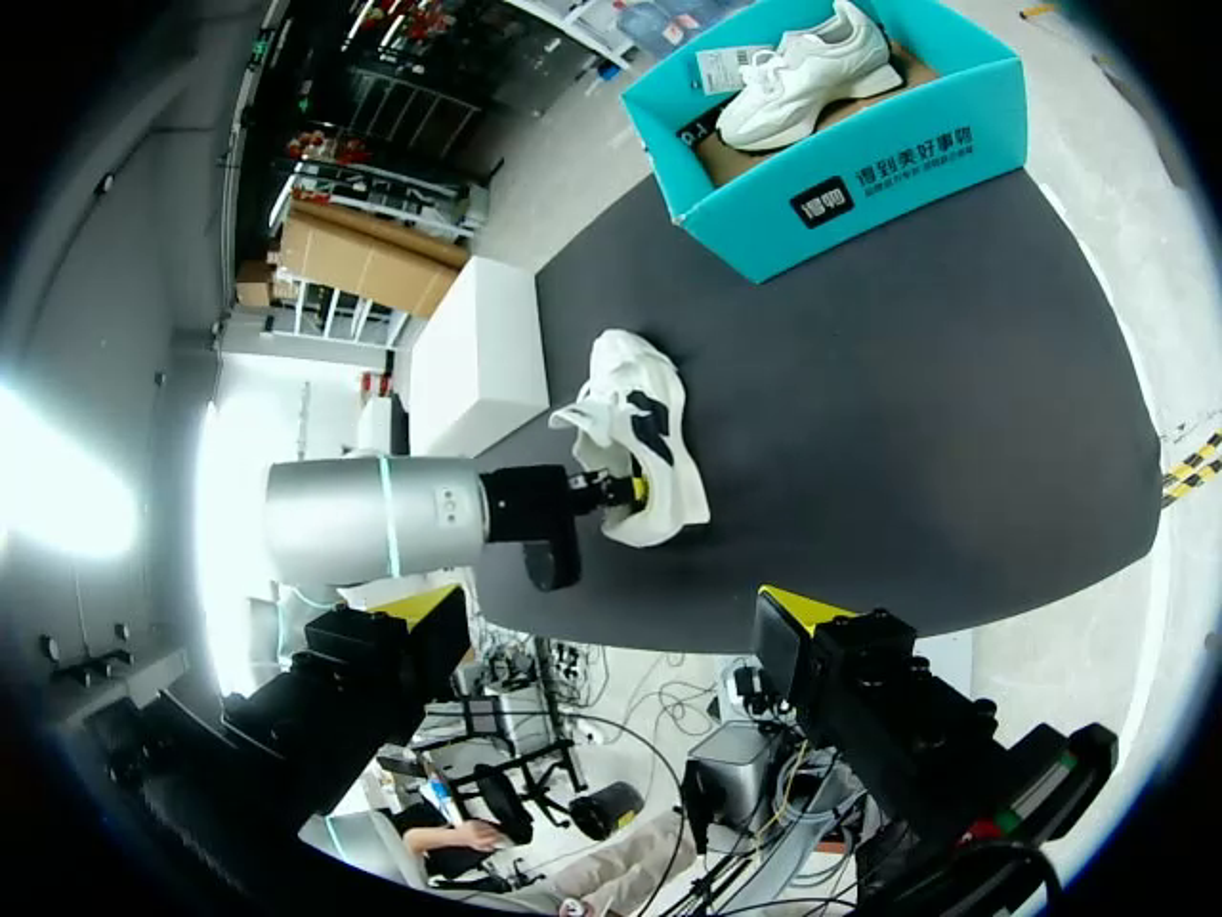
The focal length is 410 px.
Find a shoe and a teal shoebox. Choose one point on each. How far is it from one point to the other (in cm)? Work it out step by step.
Shoe: at (625, 415), depth ≈ 45.1 cm
Teal shoebox: at (816, 201), depth ≈ 28.5 cm
Offset across the image ≈ 25.6 cm
Depth offset = 45.1 − 28.5 = 16.6 cm
Distance = √(offset across the image² + depth offset²) = √(25.6² + 16.6²) = 30.5 cm
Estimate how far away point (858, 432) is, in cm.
34.1
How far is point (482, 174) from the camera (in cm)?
313.9
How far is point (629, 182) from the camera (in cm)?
172.4
